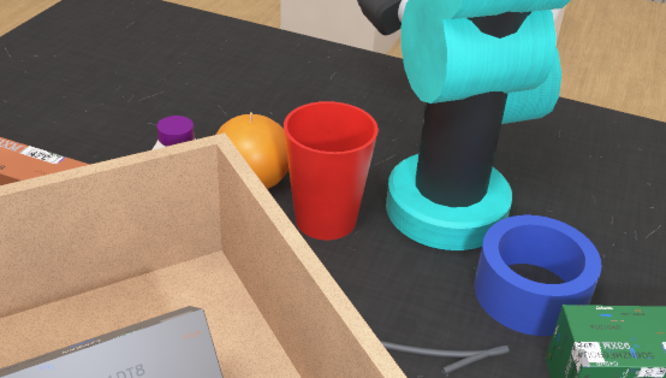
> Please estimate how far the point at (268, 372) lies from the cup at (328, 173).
176 mm.
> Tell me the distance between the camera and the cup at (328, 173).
690 mm.
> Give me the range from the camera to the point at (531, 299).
643 mm.
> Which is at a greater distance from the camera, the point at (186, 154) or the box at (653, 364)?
The point at (186, 154).
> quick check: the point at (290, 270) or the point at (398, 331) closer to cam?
The point at (290, 270).
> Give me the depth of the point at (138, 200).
653 mm.
